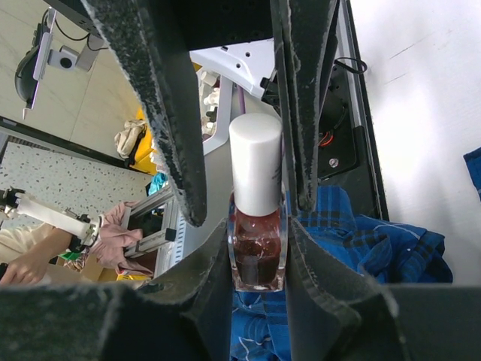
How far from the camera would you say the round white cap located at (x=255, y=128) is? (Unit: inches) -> 3.6 in
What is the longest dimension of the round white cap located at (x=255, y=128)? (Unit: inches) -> 1.3 in
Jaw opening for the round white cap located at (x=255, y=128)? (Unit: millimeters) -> 14 mm
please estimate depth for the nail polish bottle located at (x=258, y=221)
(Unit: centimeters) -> 10.7 cm
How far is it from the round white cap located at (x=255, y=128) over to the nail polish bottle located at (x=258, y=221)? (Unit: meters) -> 0.032 m
